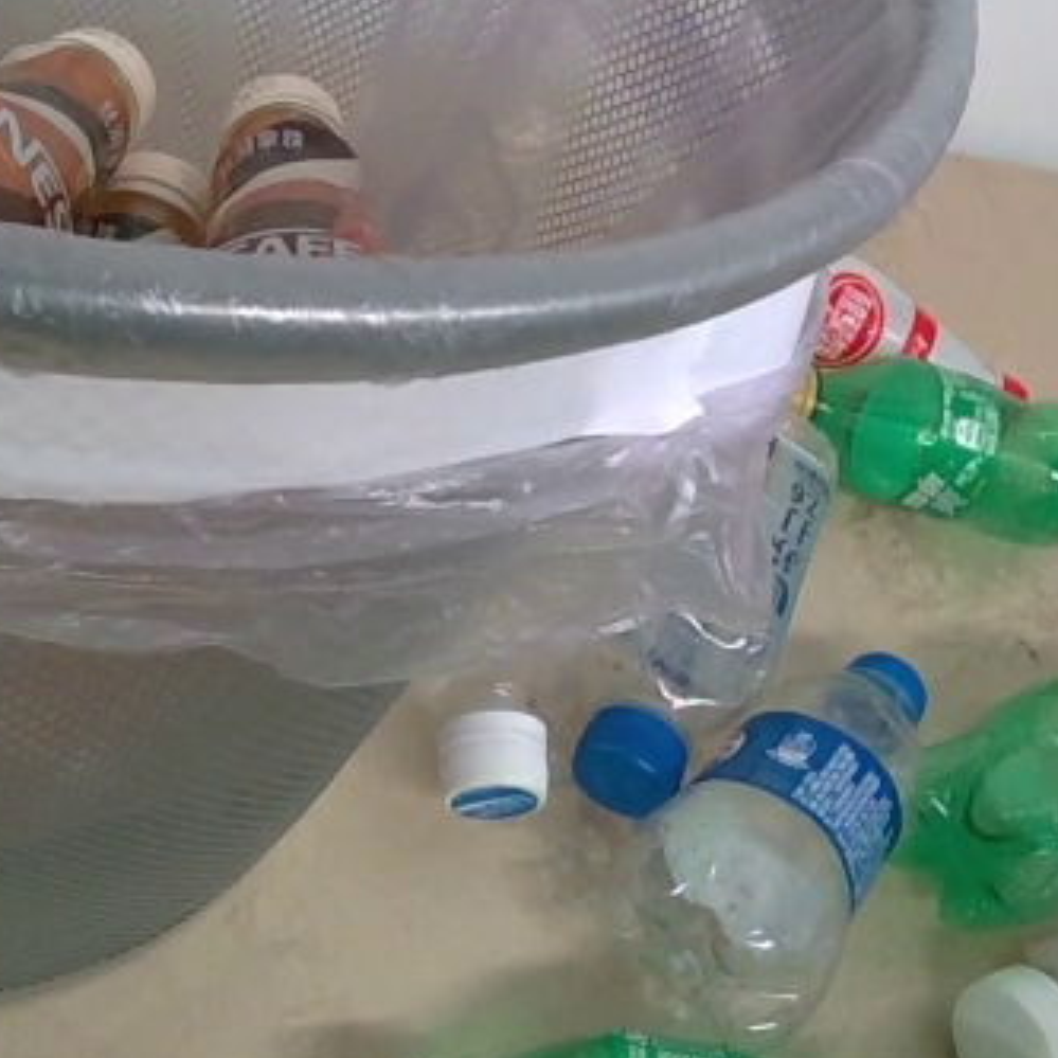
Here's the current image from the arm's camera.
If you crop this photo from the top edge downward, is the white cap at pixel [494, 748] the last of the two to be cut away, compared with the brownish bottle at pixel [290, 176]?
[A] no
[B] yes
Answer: B
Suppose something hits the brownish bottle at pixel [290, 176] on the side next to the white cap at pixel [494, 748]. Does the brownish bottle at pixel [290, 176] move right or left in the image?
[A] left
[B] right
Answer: A
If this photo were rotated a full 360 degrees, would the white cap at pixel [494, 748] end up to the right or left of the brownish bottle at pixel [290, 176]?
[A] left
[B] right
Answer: B
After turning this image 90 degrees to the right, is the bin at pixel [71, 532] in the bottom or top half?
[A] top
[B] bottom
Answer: A
